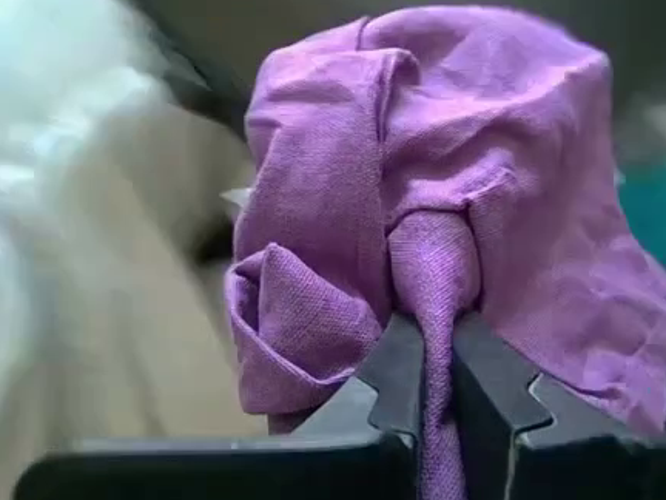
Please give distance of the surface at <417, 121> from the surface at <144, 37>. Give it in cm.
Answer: ~39.0cm
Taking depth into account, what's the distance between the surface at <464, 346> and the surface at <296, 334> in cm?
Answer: Roughly 3.7cm in a straight line.
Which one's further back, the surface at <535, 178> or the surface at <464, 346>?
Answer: My answer is the surface at <535, 178>.
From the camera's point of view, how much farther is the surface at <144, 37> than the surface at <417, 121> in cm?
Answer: 31.7cm behind.
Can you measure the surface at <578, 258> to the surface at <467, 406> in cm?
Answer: roughly 7.0cm
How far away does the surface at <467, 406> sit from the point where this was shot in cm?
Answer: Depth: 7.6cm.
